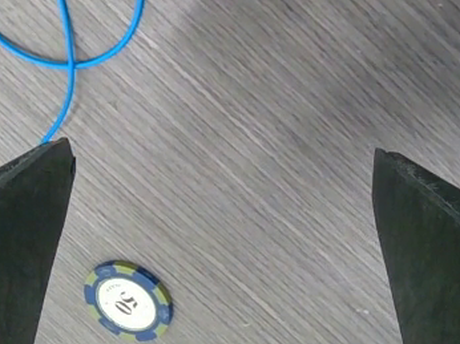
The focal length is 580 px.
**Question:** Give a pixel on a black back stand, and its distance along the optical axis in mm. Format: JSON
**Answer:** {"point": null, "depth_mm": null}

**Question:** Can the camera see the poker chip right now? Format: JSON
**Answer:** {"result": true}

